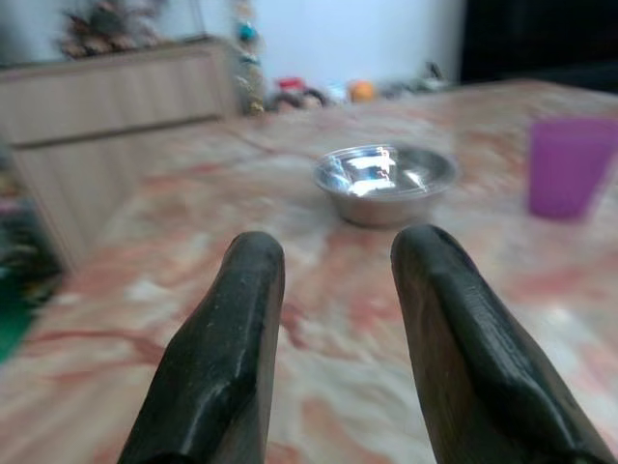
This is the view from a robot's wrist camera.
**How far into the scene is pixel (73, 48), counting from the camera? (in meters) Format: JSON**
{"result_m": 0.95}

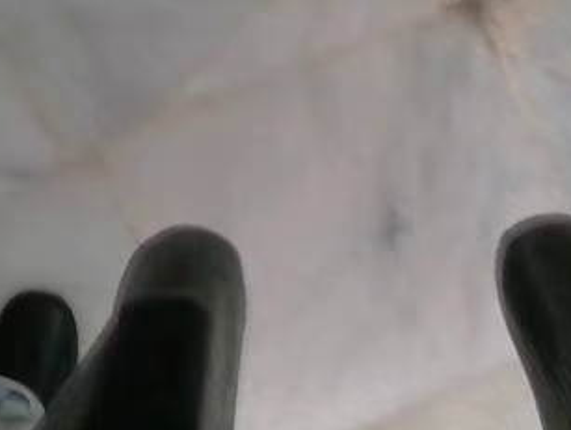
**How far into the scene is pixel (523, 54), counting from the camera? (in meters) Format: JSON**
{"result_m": 0.69}

